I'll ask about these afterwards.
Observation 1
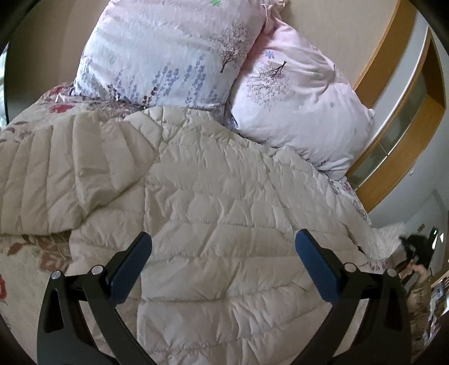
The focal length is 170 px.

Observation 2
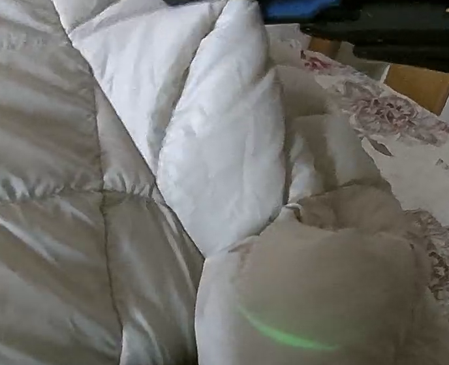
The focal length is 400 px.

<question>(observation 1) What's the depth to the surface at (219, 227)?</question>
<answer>19.7 centimeters</answer>
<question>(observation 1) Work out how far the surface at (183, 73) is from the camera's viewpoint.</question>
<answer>29.7 centimeters</answer>
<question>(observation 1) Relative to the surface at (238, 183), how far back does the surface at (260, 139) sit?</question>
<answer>14.5 centimeters</answer>
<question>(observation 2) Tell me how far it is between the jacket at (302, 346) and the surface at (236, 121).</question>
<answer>6.2 centimeters</answer>
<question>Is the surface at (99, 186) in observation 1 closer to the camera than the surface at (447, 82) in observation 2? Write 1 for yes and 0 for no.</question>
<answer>1</answer>
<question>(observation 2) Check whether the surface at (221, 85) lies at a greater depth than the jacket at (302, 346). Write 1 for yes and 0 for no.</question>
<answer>1</answer>
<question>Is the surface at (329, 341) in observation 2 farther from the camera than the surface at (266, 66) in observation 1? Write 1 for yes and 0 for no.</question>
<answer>0</answer>
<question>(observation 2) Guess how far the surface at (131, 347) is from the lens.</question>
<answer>9.1 centimeters</answer>
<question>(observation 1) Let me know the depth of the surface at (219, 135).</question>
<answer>33.0 centimeters</answer>
